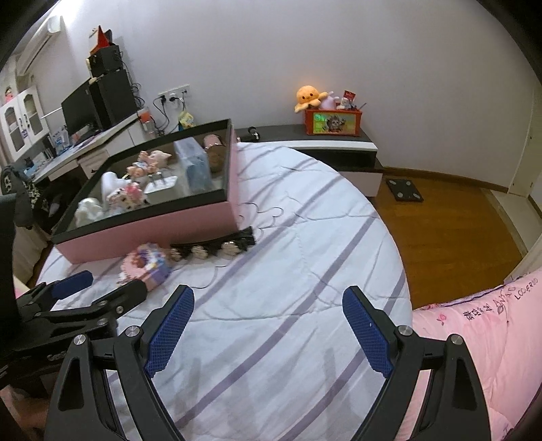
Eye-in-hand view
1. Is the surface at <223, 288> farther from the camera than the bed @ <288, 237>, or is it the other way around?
The bed @ <288, 237>
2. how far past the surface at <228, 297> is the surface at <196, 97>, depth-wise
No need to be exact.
95 centimeters
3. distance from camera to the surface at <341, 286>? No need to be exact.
16 centimeters
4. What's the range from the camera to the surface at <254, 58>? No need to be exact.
93 centimeters
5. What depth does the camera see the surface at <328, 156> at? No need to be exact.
104 centimeters
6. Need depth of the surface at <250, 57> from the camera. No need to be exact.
92 centimeters
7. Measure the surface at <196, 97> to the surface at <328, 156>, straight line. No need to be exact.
94 centimeters
